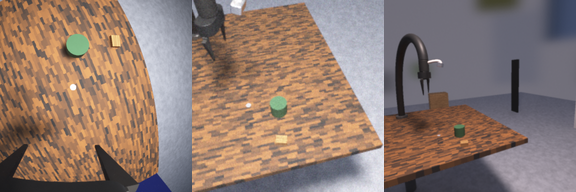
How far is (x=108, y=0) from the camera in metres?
0.366

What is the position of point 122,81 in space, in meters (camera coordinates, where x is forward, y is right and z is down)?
(0.419, 0.091, -0.050)

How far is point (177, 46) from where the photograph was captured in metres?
1.268

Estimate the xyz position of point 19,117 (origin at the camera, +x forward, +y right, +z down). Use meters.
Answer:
(0.358, -0.252, 0.071)

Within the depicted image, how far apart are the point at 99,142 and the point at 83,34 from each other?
1.226ft

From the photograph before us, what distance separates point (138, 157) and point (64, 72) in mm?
468

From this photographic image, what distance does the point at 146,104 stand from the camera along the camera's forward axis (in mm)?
456

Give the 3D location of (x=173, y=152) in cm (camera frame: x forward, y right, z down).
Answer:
(153.8, 123.1, 79.2)

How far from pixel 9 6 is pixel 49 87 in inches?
13.37

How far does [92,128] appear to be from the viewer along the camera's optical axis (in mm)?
421

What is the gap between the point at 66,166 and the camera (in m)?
0.424

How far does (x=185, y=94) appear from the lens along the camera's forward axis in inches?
55.08

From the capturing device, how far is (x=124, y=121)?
17.53 inches

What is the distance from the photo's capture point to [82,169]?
44.3cm

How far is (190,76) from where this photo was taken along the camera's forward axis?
1380 millimetres
